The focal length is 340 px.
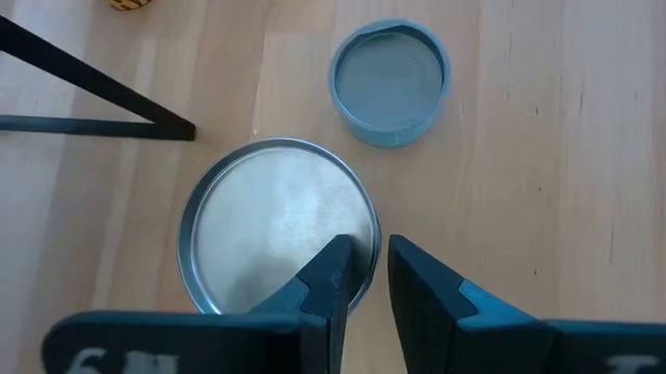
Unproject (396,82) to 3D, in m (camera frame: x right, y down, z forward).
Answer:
(0.034, -0.059, 0.185)

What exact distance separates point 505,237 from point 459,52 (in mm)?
116

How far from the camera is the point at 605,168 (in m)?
0.187

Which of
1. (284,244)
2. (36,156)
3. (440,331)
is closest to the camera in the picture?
(440,331)

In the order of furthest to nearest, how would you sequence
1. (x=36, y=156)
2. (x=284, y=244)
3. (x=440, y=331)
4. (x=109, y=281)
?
(x=36, y=156) > (x=109, y=281) > (x=284, y=244) > (x=440, y=331)

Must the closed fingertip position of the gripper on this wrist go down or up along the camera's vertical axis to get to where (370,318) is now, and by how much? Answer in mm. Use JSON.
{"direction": "down", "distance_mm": 56}

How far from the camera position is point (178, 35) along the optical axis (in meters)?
0.242

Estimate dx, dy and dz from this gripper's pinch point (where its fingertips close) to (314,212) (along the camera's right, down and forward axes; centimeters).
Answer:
(-1.7, -1.2, 0.2)

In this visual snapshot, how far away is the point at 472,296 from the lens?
65 mm

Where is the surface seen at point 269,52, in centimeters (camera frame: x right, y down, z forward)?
(-4.6, -9.4, 22.9)

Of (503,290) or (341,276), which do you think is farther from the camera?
(503,290)

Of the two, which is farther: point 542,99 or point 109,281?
point 109,281

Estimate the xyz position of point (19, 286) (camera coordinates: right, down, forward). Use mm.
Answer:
(-222, 67, 234)

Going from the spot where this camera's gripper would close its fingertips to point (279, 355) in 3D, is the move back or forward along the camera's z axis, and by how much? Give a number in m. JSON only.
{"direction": "back", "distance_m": 0.073}

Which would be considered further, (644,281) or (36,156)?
(36,156)

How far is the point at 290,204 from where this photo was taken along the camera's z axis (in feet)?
0.371

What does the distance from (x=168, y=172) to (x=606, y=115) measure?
27.4cm

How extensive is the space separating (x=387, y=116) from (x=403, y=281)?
11.7 cm

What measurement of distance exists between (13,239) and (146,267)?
0.357 feet

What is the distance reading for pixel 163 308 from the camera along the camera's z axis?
8.50 inches

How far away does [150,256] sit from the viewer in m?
0.222

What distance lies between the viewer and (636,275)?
0.583 ft

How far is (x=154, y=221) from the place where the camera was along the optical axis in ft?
0.739

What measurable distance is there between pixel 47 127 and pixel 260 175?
233 millimetres

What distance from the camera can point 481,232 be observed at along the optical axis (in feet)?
0.633

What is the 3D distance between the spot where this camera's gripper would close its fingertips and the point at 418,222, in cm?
9.8

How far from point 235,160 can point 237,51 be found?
0.146 metres
